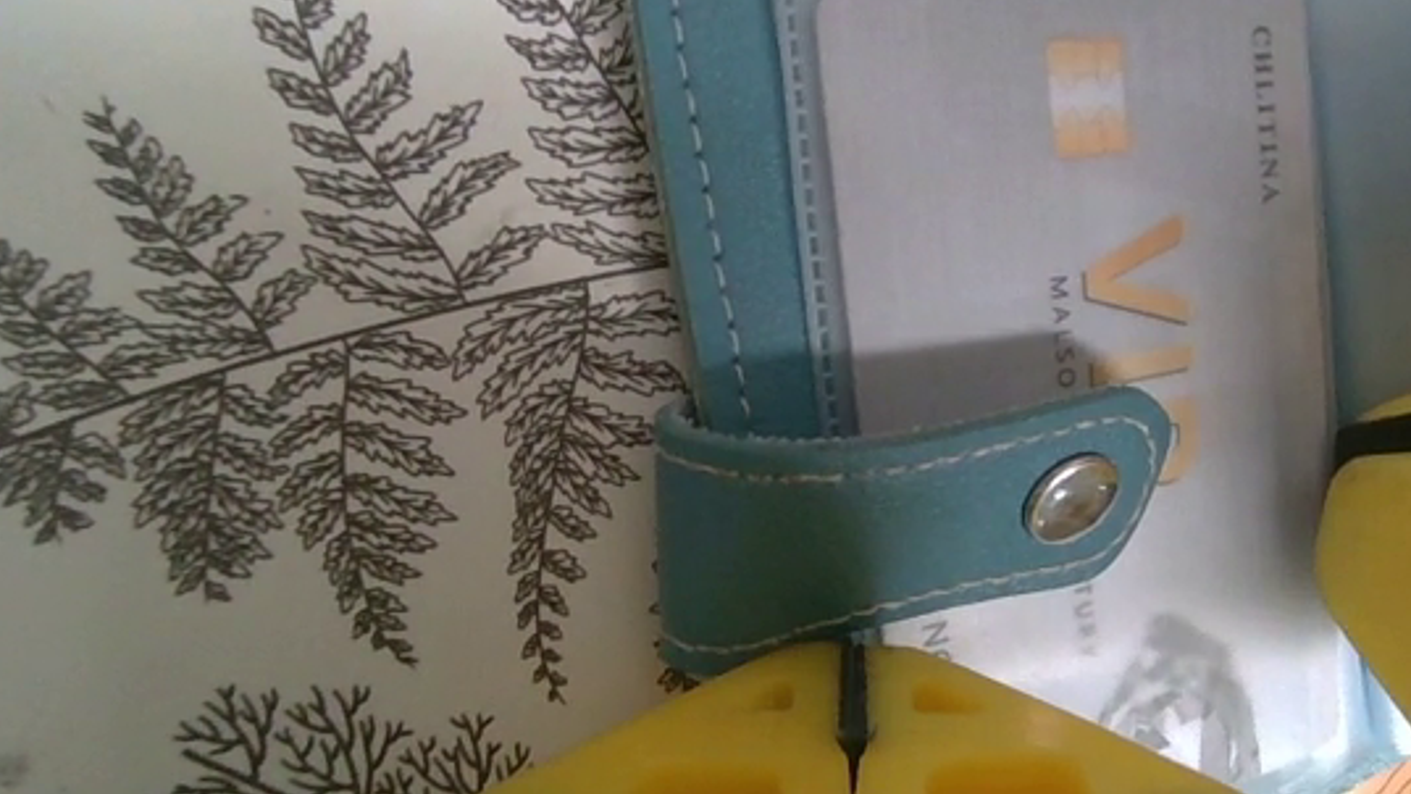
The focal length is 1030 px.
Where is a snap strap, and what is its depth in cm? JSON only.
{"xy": [876, 519], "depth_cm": 8.5}
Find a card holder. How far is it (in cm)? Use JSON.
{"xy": [744, 164], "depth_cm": 8.7}
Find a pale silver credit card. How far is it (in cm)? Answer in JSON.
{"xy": [1033, 216], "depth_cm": 9.6}
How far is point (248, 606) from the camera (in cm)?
7.9
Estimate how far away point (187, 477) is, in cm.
7.7
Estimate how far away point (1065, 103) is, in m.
0.097
